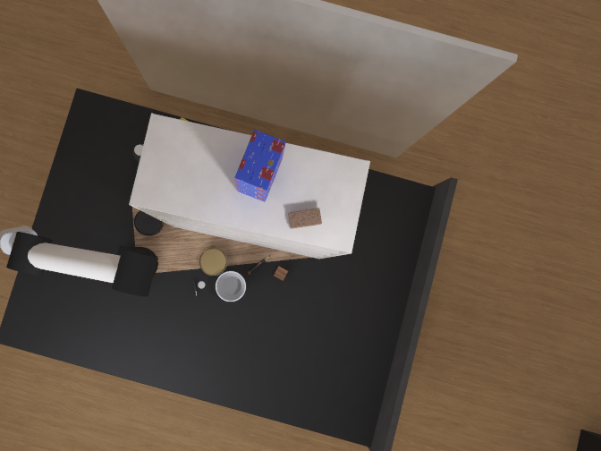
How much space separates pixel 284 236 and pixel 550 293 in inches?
74.38

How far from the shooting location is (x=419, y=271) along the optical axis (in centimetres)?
158.3

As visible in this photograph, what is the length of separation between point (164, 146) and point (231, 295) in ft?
2.08

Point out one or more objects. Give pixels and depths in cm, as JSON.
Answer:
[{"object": "can", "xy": [213, 261], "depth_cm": 153.7}, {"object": "box", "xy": [259, 165], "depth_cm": 89.8}, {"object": "cup", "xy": [230, 286], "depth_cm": 156.6}]

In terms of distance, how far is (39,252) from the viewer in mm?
1129

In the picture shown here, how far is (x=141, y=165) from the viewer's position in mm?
1032

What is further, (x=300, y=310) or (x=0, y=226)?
(x=0, y=226)

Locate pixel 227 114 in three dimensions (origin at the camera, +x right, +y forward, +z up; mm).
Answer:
(-348, 2418, 530)

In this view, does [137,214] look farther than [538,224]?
No

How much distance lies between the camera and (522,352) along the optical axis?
2.44 meters

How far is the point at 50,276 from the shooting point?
1525 millimetres

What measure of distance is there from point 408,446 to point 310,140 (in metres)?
1.48

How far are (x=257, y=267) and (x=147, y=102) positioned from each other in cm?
123.8

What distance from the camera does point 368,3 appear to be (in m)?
2.52

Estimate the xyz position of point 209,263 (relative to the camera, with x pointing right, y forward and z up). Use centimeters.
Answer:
(-27.6, 153.6, -11.5)

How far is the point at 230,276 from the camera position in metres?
1.56

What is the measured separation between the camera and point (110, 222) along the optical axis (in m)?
1.55

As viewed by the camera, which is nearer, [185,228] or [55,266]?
[55,266]
